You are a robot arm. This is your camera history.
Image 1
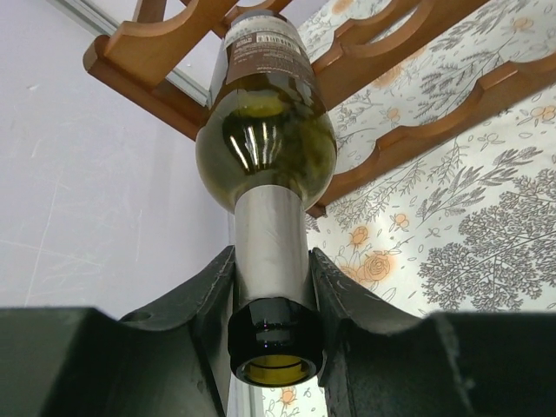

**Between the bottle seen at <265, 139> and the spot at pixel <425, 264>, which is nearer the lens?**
That would be the bottle seen at <265, 139>.

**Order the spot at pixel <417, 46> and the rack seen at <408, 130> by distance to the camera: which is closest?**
The spot at pixel <417, 46>, it seems.

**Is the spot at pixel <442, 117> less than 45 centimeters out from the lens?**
yes

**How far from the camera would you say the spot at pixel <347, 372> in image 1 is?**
That's 7 centimeters.

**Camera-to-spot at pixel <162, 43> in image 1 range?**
Maybe 22 centimeters.

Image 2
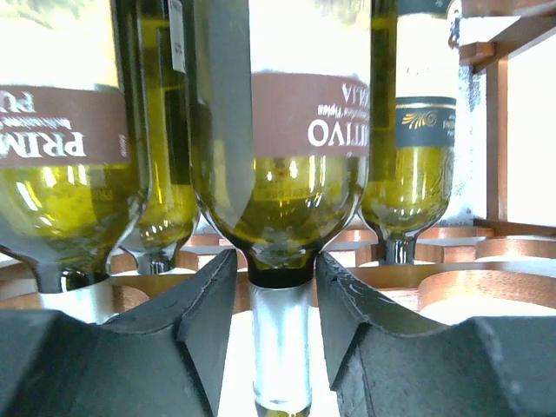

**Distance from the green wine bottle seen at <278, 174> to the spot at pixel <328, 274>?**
Roughly 4 centimeters.

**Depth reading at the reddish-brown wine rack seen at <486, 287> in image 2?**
Approximately 17 centimeters.

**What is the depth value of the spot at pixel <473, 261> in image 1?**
Roughly 27 centimeters.

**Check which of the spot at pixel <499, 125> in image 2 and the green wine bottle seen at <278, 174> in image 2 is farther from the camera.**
The spot at pixel <499, 125> in image 2 lies farther out.

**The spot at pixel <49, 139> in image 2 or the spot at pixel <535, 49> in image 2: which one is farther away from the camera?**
It's the spot at pixel <535, 49> in image 2.

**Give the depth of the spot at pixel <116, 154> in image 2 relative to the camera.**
13 centimeters from the camera.

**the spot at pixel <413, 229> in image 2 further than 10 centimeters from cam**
yes

